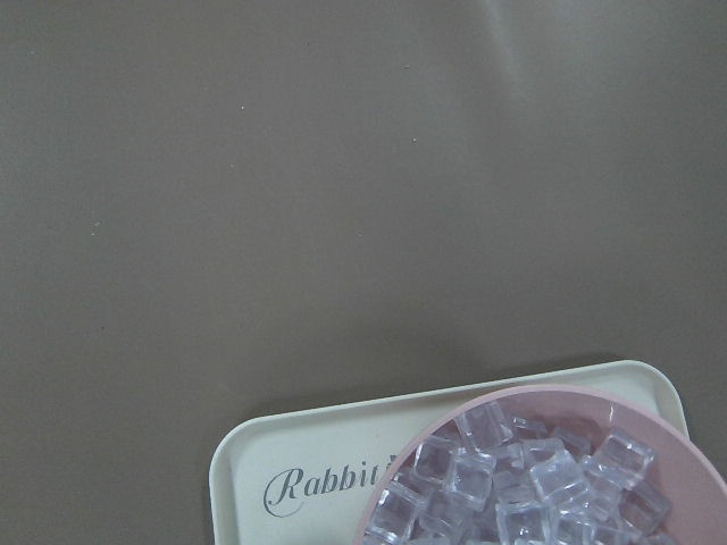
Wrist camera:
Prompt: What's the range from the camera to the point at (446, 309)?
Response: 36.4 centimeters.

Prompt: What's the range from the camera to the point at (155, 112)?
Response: 37.1 centimeters.

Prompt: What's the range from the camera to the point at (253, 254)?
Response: 36.0 centimeters.

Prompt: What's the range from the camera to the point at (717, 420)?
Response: 36.5 centimeters.

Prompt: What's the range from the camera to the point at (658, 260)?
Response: 38.1 centimeters.

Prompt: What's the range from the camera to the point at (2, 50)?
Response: 37.0 centimeters.

